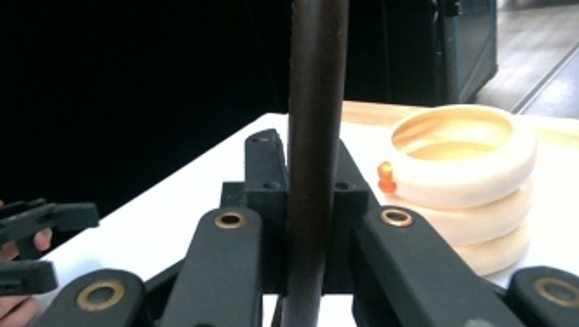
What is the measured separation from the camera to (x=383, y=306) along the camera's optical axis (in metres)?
0.075

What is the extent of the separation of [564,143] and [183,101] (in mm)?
1103

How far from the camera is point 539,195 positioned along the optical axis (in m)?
0.335

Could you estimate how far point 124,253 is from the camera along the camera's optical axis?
16.37 inches

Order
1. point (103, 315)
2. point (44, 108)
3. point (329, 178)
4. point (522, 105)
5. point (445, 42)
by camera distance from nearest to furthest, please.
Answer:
1. point (103, 315)
2. point (329, 178)
3. point (44, 108)
4. point (445, 42)
5. point (522, 105)

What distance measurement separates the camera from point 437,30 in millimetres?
1475

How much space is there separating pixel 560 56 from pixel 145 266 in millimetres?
2514

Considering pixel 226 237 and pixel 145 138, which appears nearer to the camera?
pixel 226 237

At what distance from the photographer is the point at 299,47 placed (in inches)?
2.61

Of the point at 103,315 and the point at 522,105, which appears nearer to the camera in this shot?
the point at 103,315

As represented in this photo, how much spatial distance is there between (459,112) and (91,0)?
1.069 m

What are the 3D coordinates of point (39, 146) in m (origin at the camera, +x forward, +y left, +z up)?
(1.024, 0.712, 0.047)

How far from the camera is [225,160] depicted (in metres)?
0.542

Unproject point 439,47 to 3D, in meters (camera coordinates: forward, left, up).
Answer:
(1.512, -0.577, 0.448)

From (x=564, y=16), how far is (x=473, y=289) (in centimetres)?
332.4

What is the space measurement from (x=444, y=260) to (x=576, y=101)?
211.4cm

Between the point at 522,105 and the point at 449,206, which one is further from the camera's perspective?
the point at 522,105

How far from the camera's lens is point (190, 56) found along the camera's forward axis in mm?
1258

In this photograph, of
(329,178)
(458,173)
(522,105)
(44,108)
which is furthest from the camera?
(522,105)

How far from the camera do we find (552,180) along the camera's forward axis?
0.348 metres

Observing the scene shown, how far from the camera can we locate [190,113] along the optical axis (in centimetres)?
130.8

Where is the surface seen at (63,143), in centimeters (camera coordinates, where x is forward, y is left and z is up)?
(106.1, 66.2, 5.9)

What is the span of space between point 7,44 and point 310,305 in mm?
1153
